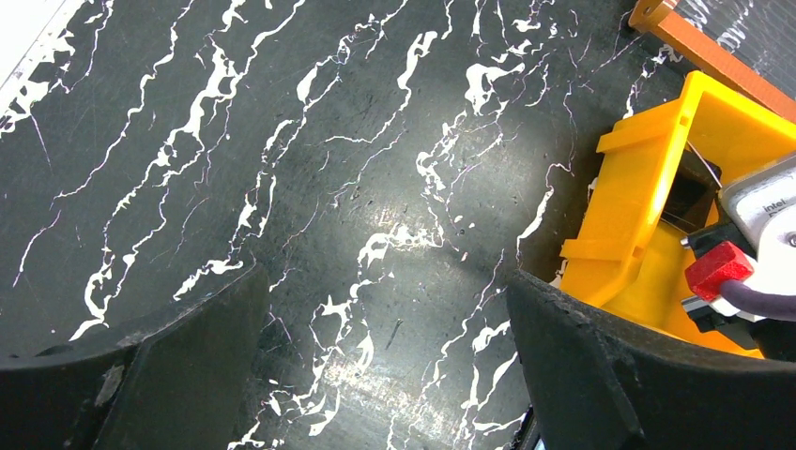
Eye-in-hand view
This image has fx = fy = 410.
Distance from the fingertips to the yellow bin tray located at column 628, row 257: 168 mm.
